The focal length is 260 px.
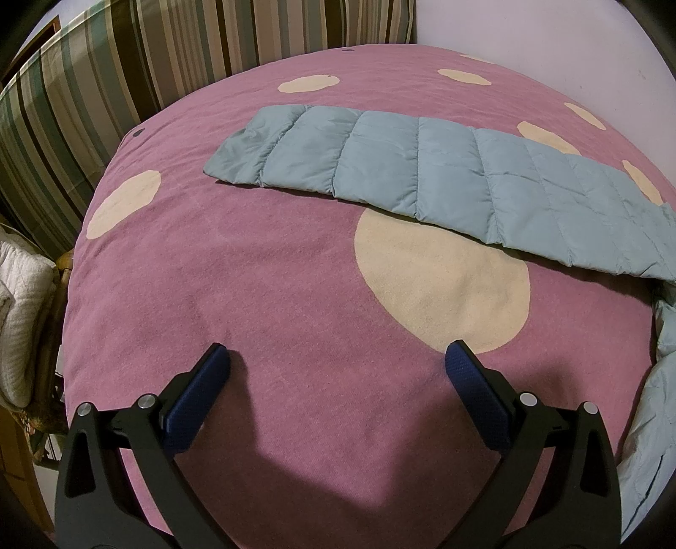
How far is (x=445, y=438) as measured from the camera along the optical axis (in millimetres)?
81

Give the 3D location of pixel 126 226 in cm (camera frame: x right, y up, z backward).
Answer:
(-17.7, 4.1, -16.3)

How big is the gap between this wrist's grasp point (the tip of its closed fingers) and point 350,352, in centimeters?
2.5

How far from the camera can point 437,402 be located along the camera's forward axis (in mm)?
90

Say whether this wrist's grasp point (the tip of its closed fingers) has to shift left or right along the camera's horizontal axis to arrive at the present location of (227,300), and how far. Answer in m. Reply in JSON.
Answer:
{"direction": "left", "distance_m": 0.055}

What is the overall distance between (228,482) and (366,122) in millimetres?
259

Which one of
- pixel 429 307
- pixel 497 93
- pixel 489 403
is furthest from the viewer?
pixel 497 93

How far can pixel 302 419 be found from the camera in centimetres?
9.1

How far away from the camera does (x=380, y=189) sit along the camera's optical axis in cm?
15.2

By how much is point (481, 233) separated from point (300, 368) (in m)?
0.119

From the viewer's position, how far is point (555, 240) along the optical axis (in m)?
0.120

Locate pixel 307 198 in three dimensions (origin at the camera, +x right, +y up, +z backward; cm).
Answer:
(-1.9, 4.9, -16.2)

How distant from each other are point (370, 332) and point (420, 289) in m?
0.032

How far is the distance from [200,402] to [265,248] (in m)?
0.088

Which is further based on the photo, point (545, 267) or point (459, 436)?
point (545, 267)

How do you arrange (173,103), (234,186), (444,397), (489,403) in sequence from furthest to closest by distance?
(173,103), (234,186), (444,397), (489,403)

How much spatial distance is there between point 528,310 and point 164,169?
1.078 ft

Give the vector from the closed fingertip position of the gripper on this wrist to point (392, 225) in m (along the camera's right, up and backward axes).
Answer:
(0.031, 0.062, -0.013)

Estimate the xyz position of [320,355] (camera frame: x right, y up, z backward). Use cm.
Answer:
(-0.7, -3.4, -10.6)

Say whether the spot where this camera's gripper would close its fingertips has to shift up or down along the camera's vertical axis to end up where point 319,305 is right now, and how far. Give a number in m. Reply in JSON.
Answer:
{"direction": "up", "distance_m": 0.021}

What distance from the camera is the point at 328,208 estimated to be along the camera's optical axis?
6.09 inches

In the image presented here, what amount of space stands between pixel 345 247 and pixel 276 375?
73 mm

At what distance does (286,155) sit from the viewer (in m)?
0.175

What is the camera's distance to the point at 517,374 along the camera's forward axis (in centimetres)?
9.1

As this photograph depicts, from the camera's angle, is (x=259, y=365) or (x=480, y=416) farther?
(x=259, y=365)

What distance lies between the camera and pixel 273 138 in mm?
188
